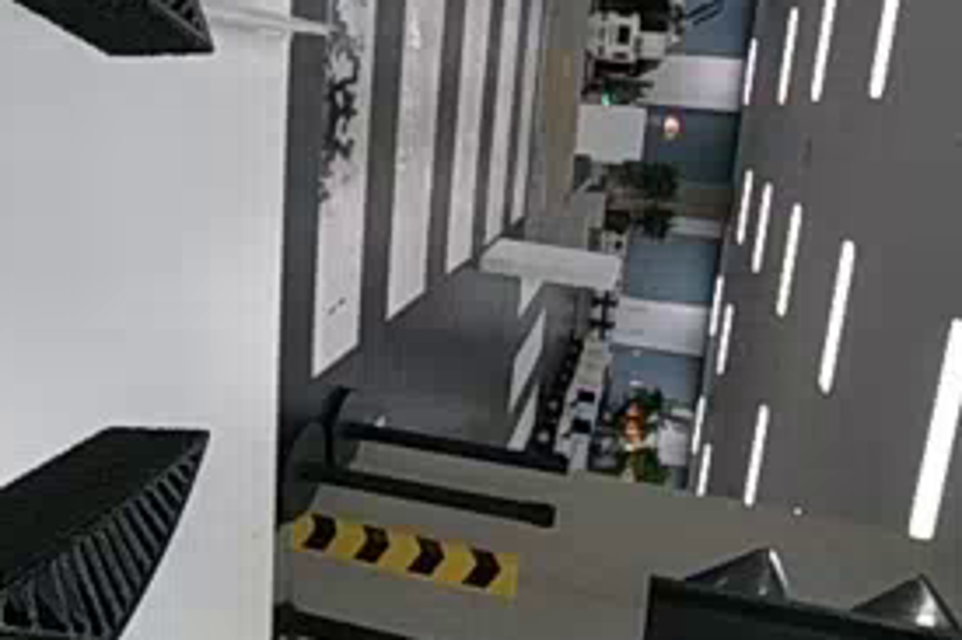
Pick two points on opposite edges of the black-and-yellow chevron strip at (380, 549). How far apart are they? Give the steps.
Actual span ≈ 75.1 cm
Edge pixels: (297, 532), (516, 577)
Span in pixels = √((516 − 297)² + (577 − 532)²) = 224 px
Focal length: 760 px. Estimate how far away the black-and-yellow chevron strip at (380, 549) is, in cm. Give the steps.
Distance from the camera = focal length × actual span ÷ span in pixels = 760 × 75.1 ÷ 224 = 254.8 cm
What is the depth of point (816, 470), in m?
6.142
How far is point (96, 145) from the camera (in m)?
0.444
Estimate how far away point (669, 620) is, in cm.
162.7
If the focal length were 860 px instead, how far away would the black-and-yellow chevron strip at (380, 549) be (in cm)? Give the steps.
Distance from the camera = focal length × actual span ÷ span in pixels = 860 × 75.1 ÷ 224 = 288.3 cm
